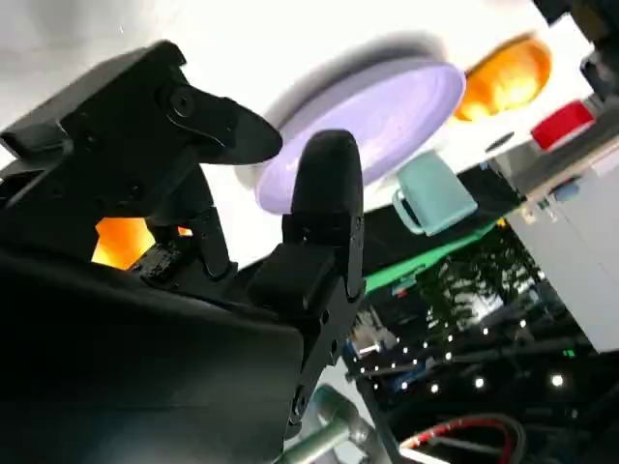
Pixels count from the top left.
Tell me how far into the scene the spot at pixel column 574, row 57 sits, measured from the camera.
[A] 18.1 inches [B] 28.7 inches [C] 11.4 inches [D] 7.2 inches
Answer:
[A] 18.1 inches
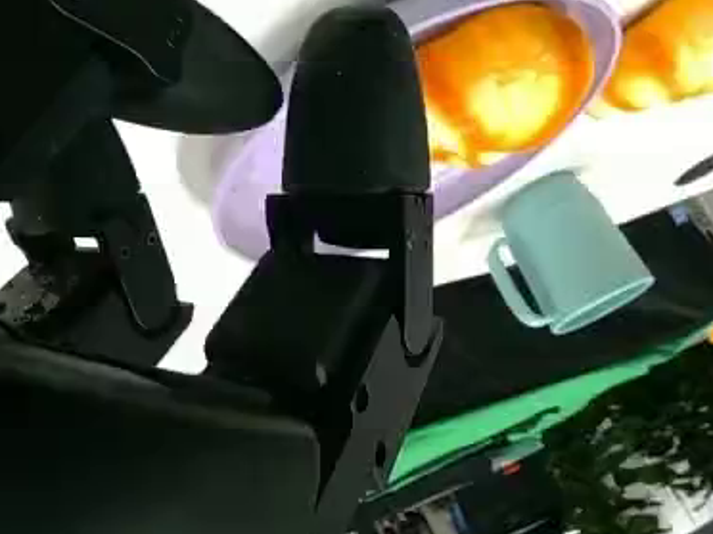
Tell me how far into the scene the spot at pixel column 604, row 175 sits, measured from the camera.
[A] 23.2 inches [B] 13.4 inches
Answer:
[A] 23.2 inches
